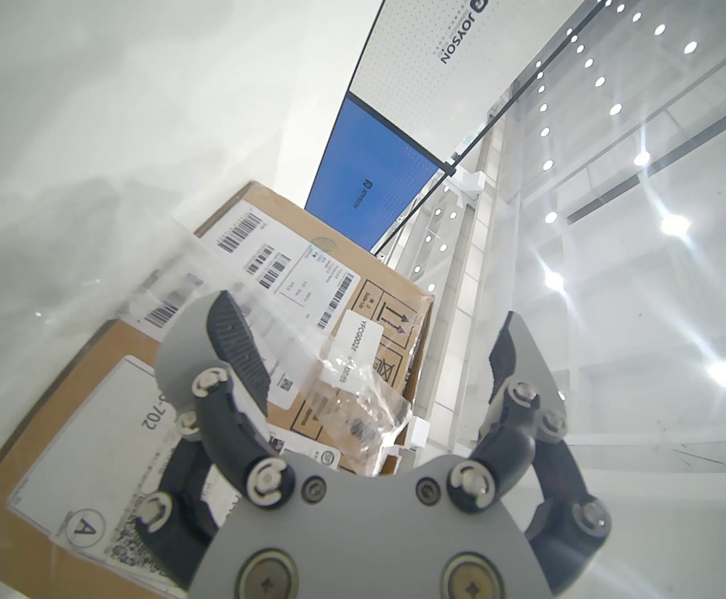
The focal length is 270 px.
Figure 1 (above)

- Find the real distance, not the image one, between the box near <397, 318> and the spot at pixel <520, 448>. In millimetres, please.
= 126
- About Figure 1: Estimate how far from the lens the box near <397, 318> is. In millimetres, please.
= 190
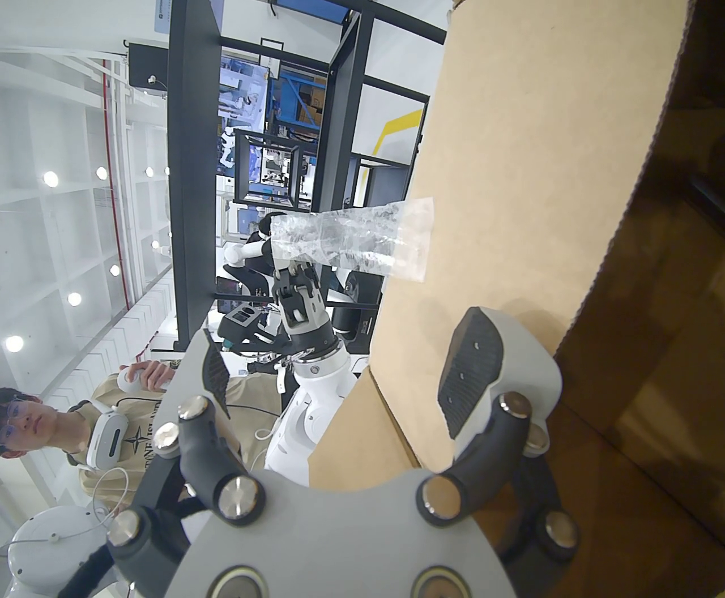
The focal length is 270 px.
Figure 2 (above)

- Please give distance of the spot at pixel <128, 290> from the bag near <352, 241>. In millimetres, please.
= 5417
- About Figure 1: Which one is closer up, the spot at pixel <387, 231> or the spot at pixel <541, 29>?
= spot at pixel <541, 29>
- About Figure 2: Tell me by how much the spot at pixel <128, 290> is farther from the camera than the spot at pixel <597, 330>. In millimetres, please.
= 4008
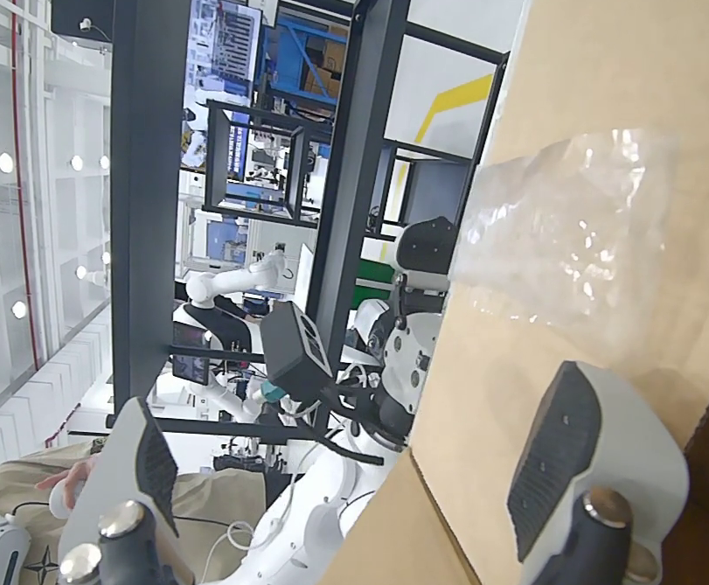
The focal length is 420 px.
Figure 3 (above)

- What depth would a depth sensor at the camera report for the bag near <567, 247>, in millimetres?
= 121
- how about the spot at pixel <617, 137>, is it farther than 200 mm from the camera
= no
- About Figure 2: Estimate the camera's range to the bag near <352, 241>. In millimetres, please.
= 193
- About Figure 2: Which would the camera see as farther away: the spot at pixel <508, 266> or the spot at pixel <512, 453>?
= spot at pixel <508, 266>
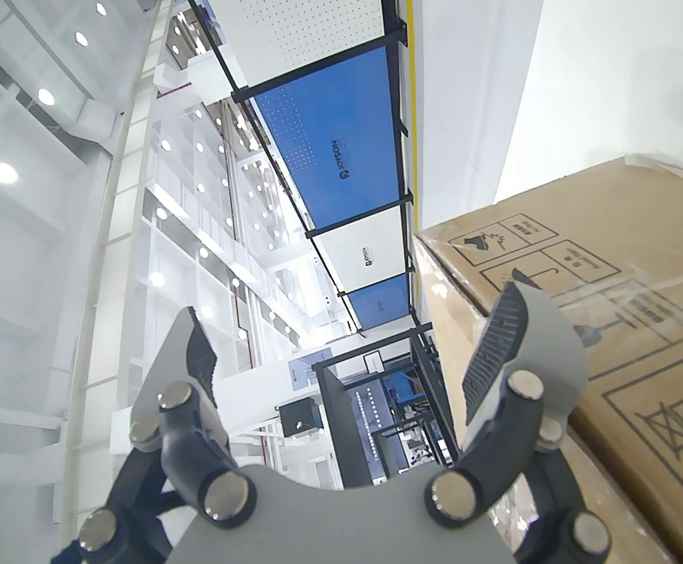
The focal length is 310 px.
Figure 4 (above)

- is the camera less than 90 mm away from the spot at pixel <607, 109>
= no
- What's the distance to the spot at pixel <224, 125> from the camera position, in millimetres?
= 6435
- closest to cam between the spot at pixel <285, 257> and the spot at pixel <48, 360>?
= spot at pixel <48, 360>
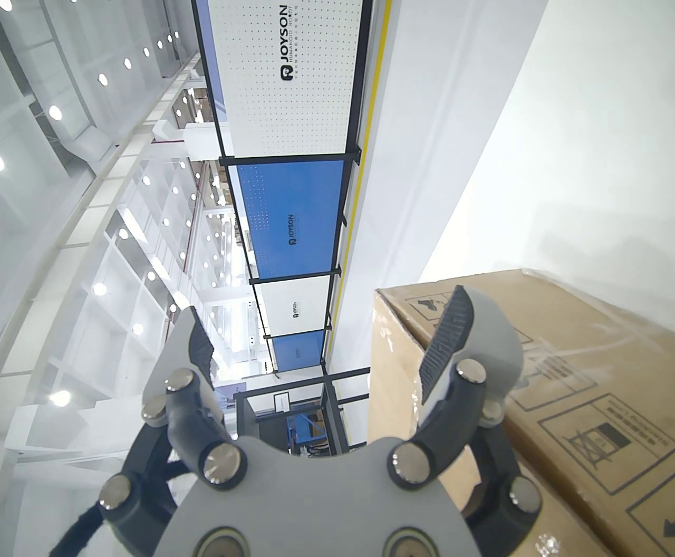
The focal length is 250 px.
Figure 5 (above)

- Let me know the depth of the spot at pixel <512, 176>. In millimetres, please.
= 242
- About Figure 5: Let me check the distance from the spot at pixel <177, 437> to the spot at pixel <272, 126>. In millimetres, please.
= 2278
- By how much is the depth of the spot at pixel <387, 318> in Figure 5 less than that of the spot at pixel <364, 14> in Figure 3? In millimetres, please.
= 624
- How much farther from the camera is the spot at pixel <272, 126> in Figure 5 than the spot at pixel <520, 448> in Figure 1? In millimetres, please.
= 1861
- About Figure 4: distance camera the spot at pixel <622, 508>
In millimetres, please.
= 80
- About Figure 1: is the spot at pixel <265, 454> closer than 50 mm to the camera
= no
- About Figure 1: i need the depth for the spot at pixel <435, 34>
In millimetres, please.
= 1583
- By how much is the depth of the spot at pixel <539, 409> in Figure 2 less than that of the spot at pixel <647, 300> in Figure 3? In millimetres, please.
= 23
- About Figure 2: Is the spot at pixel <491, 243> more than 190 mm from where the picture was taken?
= no
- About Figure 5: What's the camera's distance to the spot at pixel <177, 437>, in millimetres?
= 66
